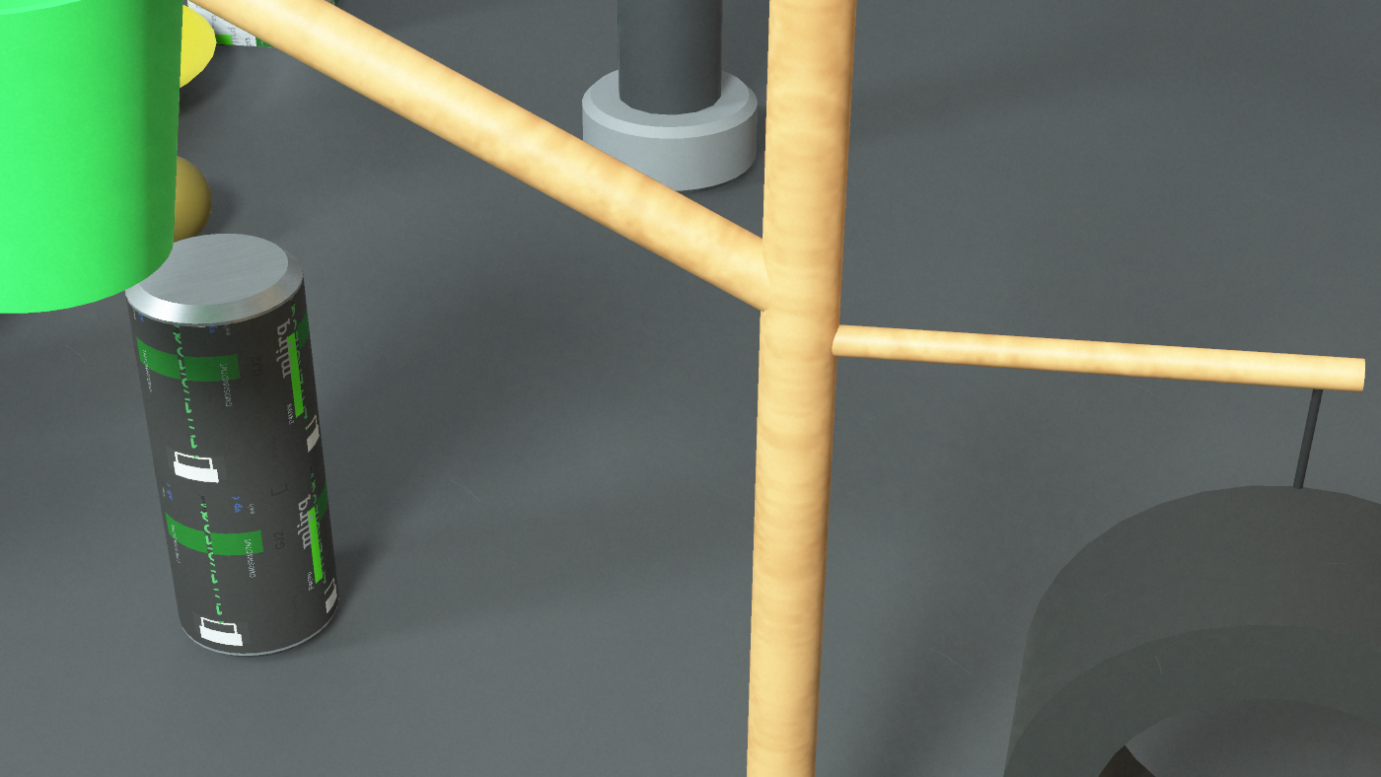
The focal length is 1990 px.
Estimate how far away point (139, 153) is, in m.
0.441
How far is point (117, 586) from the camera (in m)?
0.690
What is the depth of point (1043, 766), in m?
0.414
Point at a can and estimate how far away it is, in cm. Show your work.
Location: (237, 443)
Endpoints: (206, 234), (275, 653)
Span in pixels = √((275 − 206)² + (653 − 234)²) = 425 px
True span ≈ 13.9 cm
Distance from the camera = focal length × true span ÷ span in pixels = 1990 × 13.9 ÷ 425 = 65.1 cm
